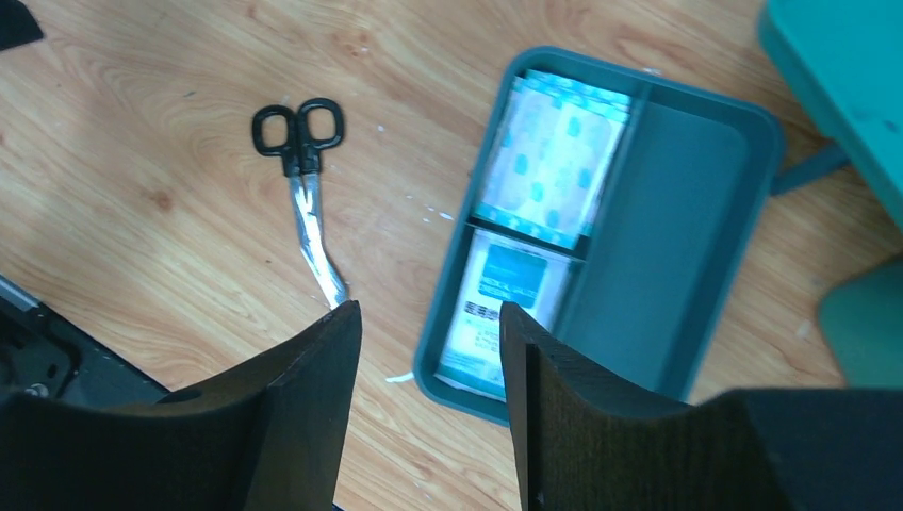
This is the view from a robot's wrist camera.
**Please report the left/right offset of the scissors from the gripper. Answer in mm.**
left by 91mm

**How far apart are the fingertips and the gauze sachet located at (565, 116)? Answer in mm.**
177mm

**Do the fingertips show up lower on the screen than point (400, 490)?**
no

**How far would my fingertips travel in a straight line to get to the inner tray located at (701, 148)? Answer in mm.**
216mm

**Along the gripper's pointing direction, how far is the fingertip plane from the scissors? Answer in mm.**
162mm

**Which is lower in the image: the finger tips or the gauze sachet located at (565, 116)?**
the finger tips

